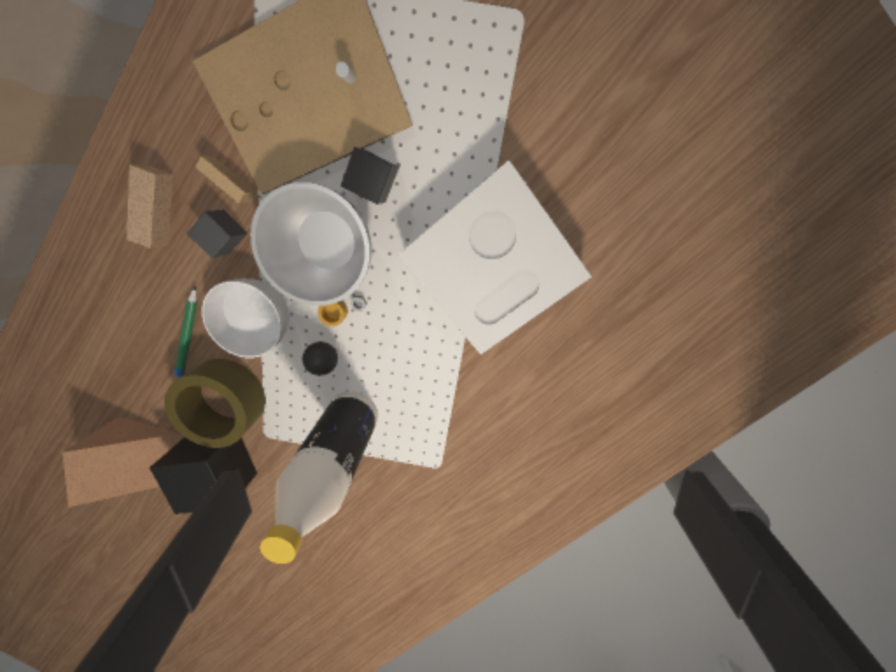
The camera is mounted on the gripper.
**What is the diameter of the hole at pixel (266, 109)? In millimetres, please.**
approximately 14 millimetres

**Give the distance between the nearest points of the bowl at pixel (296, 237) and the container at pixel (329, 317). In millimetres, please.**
approximately 15 millimetres

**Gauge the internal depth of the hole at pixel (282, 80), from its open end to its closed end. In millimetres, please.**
approximately 4 millimetres

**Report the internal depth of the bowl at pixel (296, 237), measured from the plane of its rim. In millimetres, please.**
approximately 46 millimetres

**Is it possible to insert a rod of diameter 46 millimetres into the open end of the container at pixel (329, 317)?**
nope

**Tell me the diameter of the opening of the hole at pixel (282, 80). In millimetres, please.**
approximately 17 millimetres

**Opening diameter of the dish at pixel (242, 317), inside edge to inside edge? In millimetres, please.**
approximately 88 millimetres

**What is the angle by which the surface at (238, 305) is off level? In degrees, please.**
approximately 0 degrees

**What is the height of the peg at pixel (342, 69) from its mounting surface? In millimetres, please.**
approximately 24 millimetres

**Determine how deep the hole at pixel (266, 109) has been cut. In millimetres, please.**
approximately 5 millimetres

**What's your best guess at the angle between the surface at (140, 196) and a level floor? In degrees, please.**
approximately 0 degrees

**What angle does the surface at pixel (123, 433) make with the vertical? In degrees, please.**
approximately 0 degrees

